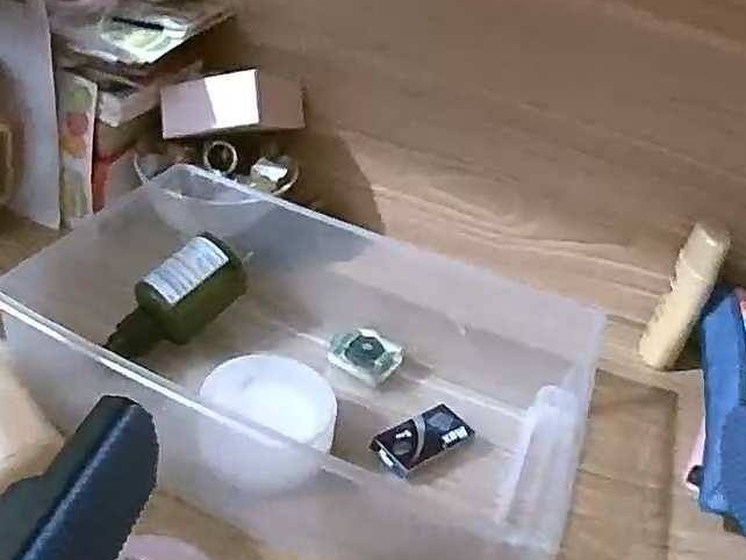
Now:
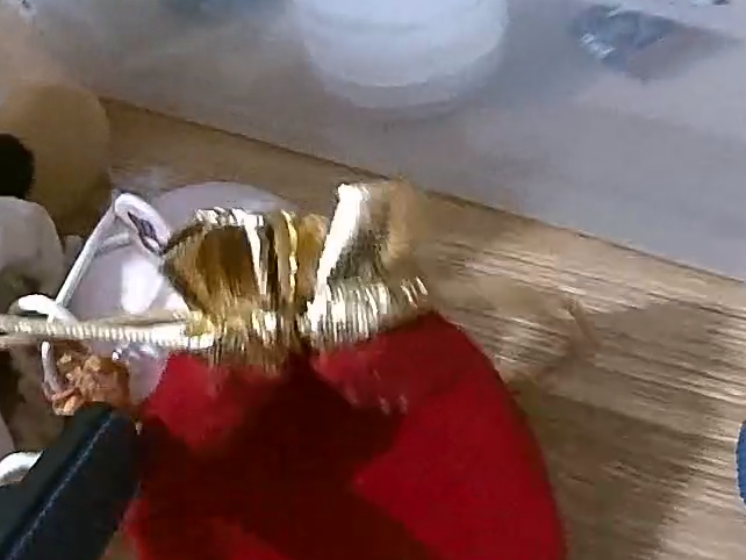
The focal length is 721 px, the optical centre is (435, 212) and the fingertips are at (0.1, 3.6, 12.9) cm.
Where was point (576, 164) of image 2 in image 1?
[362, 546]
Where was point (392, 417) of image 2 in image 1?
out of view
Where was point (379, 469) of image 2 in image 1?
out of view
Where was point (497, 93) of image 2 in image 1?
[315, 487]
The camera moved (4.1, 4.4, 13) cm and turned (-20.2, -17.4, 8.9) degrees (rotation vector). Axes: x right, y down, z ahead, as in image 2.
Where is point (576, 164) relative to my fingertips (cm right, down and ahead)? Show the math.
In image 1: (362, 546)
Lens distortion: too large to triangulate
Depth ≈ 15.8 cm
Right of the camera = (x - centre x) * depth / focal length = (576 - 435) * 15.8 / 721 = 3.1 cm
Down from the camera = (y - centre y) * depth / focal length = (164 - 212) * 15.8 / 721 = -1.1 cm
From the fingertips = (right, down, depth) - fingertips = (3.1, -1.1, 15.8) - (0.1, 3.6, 12.9) = (3.0, -4.7, 2.9) cm
Between the fingers? no
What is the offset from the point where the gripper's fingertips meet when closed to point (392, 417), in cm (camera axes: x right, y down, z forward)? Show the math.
In image 1: out of view, so can't triangulate
Depth ≈ 11.0 cm
Right of the camera = (x - centre x) * depth / focal length = (392 - 435) * 11.0 / 721 = -0.7 cm
Down from the camera = (y - centre y) * depth / focal length = (417 - 212) * 11.0 / 721 = 3.1 cm
From the fingertips = (right, down, depth) - fingertips = (-0.7, 3.1, 11.0) - (0.1, 3.6, 12.9) = (-0.8, -0.5, -1.9) cm
Between the fingers? yes
